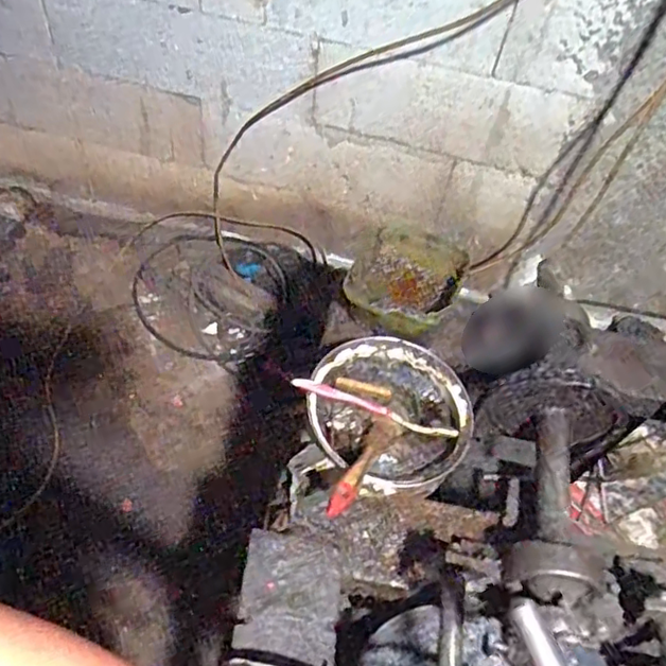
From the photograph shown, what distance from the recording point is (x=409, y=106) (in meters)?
1.280

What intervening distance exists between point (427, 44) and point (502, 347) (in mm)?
692

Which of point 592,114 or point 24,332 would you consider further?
point 24,332

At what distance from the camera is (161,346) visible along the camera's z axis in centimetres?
158.7

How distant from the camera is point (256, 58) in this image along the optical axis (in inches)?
49.73

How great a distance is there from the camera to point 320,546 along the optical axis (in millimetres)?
628

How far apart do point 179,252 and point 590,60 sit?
1063mm

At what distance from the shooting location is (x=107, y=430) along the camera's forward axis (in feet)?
4.830

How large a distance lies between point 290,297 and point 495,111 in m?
0.673

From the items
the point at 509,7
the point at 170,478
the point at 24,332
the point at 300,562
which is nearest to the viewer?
the point at 300,562

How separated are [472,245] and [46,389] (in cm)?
111.1

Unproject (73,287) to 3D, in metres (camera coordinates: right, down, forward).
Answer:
(-0.695, -0.121, 1.658)

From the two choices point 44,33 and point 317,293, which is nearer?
point 44,33

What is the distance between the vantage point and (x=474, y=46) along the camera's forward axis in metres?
1.168

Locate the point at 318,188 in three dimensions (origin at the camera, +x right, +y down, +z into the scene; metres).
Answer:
(-0.035, -0.353, 1.509)

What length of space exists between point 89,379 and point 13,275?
39.9 cm

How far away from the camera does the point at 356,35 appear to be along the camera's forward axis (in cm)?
118.0

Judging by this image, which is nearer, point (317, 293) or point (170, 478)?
point (170, 478)

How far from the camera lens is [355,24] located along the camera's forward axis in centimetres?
116.2

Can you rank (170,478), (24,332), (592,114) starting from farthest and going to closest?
(24,332) > (170,478) > (592,114)

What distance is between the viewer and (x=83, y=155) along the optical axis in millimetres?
1606

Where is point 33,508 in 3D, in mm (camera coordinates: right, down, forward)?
(-667, 391, 1378)

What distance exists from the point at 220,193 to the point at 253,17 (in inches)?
19.38
